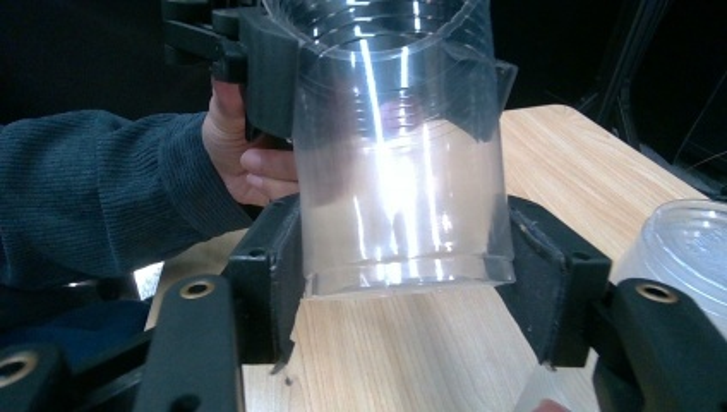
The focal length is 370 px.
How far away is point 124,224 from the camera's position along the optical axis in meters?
0.273

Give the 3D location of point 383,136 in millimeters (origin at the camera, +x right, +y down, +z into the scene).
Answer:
(4, -14, 76)

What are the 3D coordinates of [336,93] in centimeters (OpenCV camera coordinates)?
(-0.5, -2.3, 7.6)

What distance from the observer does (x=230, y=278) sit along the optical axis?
7.1 cm

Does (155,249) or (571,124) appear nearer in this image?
(155,249)

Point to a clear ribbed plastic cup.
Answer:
[398,146]

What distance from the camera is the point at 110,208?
26.8 cm

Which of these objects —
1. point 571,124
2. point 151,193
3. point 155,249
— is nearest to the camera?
point 151,193

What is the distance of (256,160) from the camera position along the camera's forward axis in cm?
21.0

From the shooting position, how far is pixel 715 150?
125.8 cm

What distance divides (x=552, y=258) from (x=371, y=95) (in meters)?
0.048

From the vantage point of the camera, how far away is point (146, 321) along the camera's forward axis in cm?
34.6

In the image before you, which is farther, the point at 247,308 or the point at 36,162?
the point at 36,162

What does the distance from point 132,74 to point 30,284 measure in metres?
0.671

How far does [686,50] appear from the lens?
3.879ft

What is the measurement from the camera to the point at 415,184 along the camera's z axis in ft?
0.246

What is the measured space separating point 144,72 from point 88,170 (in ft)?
2.230
